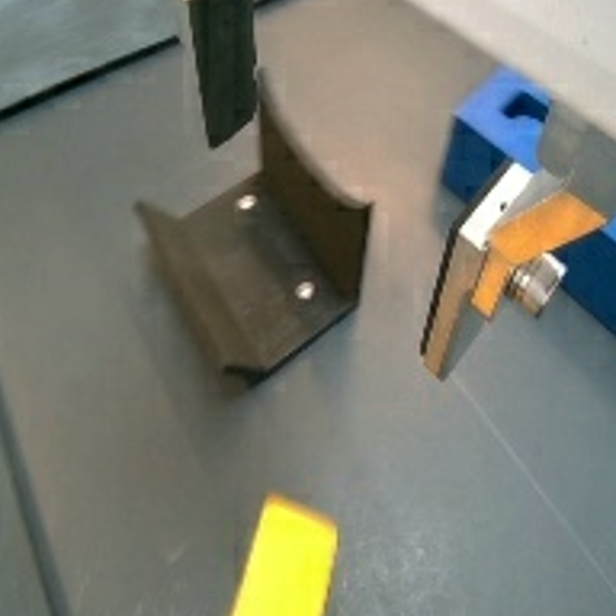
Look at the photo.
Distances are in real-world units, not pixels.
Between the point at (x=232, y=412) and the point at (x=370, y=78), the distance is eleven inches.
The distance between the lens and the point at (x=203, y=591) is ten inches.
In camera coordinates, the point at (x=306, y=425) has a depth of twelve inches.
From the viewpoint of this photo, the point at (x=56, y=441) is twelve inches away.
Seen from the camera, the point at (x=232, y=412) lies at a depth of twelve inches.
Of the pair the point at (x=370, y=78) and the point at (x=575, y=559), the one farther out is the point at (x=370, y=78).
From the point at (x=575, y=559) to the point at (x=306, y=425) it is six inches.
